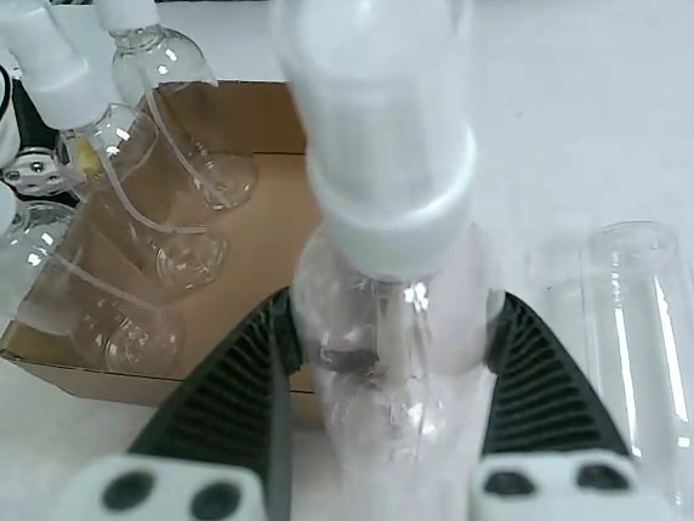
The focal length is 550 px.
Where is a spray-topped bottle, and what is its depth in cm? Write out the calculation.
Position in the image: (109, 147)
Edge pixels: (62, 173), (137, 113)
Size in the image = √((137 − 62)² + (173 − 113)²) = 96 px
Real size ≈ 3.9 cm
Depth = focal length × real size ÷ size in the image = 550 × 3.9 ÷ 96 = 22.3 cm
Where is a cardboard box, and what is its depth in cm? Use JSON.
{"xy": [251, 114], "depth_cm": 31.6}
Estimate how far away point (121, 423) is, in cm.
24.9
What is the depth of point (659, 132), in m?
0.315
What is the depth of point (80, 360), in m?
0.241
